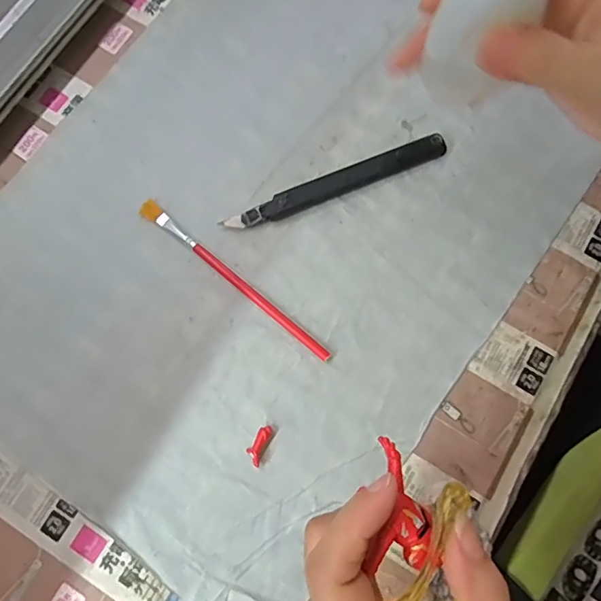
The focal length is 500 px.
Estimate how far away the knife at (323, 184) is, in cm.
31.7
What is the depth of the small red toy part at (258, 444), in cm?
28.5
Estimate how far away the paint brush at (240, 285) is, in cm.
30.8
